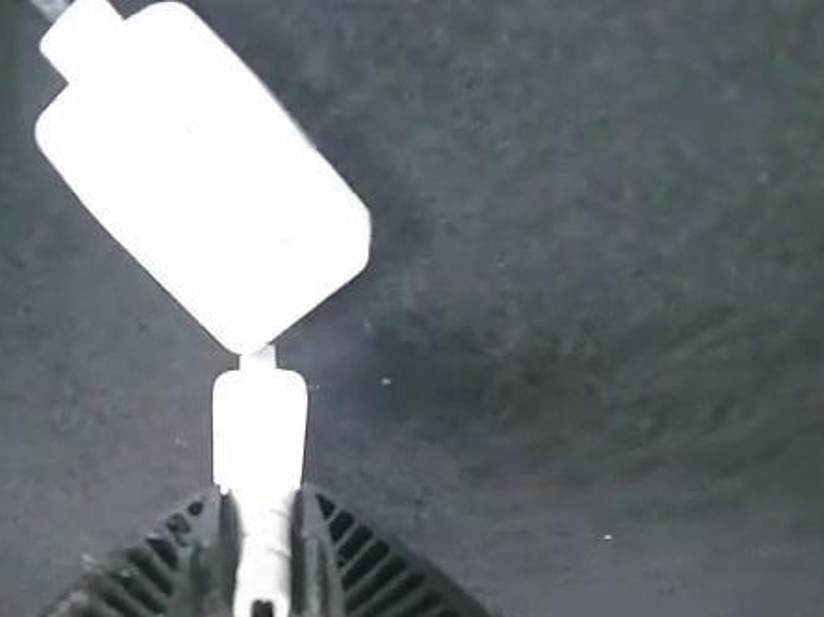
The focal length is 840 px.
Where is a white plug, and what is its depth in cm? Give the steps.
Location: (258, 436)
Opposite edges: (261, 358), (261, 601)
Size in the image = 601 - 358 = 243 px
Physical size ≈ 3.7 cm
Depth = focal length × physical size / size in the image = 840 × 3.7 / 243 = 12.8 cm
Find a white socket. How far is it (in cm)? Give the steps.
Location: (202, 193)
Opposite edges: (59, 16), (316, 305)
Size in the image = √((316 - 59)² + (305 - 16)²) = 387 px
Physical size ≈ 5.6 cm
Depth = focal length × physical size / size in the image = 840 × 5.6 / 387 = 12.2 cm
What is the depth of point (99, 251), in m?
0.153
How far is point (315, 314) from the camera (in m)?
0.156
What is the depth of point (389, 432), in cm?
16.9
